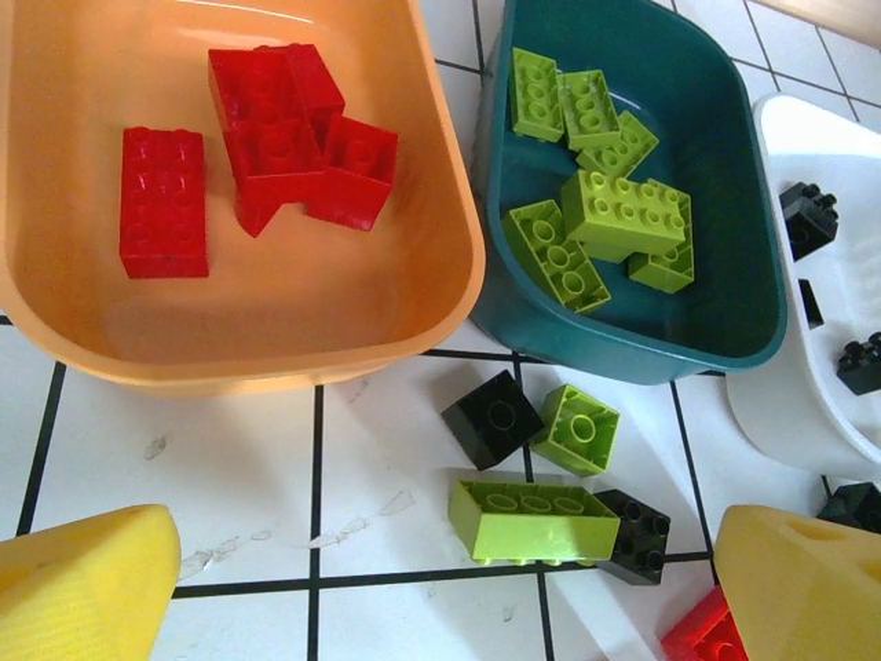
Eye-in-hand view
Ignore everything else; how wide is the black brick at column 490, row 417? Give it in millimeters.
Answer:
37 mm
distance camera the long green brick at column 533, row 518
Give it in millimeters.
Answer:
213 mm
